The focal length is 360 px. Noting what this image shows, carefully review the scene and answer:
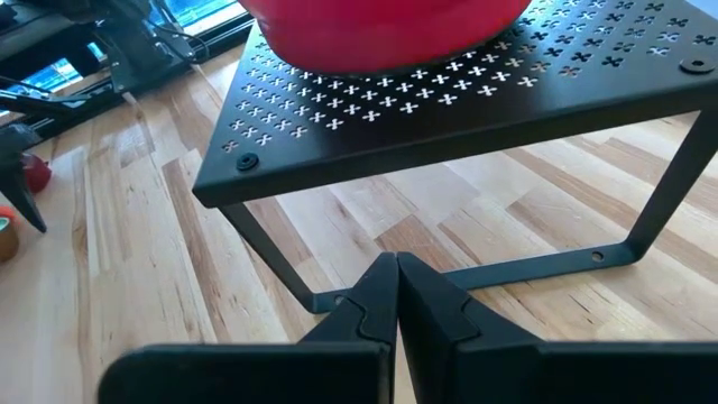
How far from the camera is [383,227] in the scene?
0.284 metres

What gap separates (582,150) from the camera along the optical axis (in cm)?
28.7

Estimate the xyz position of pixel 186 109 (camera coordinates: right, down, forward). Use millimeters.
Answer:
(-243, -124, 488)

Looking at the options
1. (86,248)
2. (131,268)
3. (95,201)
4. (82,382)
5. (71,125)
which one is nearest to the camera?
(82,382)

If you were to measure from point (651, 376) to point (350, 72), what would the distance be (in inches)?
5.73

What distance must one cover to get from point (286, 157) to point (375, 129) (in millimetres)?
38

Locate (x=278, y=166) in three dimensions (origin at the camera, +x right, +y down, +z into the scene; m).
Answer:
(-0.035, -0.014, 0.145)

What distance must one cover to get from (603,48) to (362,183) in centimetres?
20.6

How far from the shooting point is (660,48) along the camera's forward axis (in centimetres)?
13.8

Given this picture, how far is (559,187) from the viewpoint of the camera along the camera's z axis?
0.270 m

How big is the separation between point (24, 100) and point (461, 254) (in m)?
0.602

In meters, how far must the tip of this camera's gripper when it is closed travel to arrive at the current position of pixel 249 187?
0.074

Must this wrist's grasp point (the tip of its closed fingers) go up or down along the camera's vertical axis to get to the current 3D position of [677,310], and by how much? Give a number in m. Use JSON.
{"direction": "down", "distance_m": 0.042}

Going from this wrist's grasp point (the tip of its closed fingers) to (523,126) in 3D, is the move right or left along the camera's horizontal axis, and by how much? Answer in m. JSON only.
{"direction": "right", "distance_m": 0.046}

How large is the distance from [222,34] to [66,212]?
1.188ft

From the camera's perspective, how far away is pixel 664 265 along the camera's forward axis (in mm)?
217

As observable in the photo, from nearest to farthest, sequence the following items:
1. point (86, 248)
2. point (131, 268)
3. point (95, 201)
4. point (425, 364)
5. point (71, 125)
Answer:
point (425, 364) < point (131, 268) < point (86, 248) < point (95, 201) < point (71, 125)

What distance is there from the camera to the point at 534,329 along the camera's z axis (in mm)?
210

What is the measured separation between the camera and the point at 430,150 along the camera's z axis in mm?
139

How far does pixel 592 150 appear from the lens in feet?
0.935

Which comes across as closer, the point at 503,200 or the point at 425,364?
the point at 425,364

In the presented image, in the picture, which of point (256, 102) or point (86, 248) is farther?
point (86, 248)

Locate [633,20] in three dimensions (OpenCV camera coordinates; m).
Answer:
(0.113, -0.077, 0.153)

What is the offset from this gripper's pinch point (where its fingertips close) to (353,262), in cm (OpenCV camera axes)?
(-2.0, 2.7, 16.0)

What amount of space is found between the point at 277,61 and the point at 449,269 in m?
0.171

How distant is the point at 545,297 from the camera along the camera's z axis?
0.220 m

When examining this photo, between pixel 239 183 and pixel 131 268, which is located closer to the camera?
pixel 239 183
